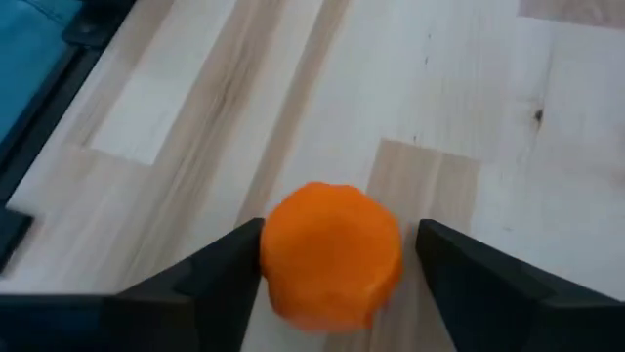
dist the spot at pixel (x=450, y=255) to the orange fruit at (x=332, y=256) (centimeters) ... 3.2
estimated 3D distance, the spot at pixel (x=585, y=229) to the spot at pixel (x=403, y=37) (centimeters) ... 9.5
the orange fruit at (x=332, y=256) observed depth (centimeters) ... 8.0
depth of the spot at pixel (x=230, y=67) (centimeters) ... 13.6
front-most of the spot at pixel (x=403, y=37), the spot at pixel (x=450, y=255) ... spot at pixel (x=450, y=255)
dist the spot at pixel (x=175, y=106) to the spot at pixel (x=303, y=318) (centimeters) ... 10.0
